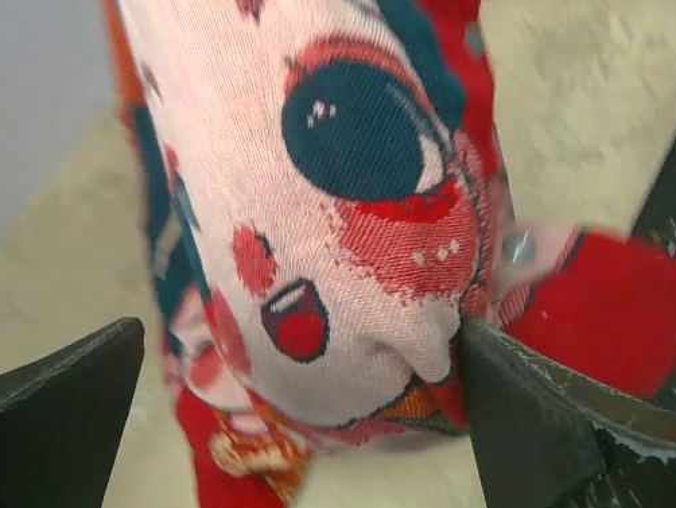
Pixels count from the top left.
camera proximity the surface at (361, 120) vs the surface at (123, 297): the surface at (361, 120)
camera-to-surface at (612, 161) distance: 22.2 in
the surface at (370, 206) depth (from camera): 4.9 in
distant one of the surface at (626, 38), the surface at (484, 376): the surface at (626, 38)
point-to-point distance the surface at (626, 38)–the surface at (612, 161): 6.7 in
the surface at (349, 94) z distance from camera: 5.0 in
Euclidean the surface at (370, 206)–the surface at (349, 94): 1.1 in
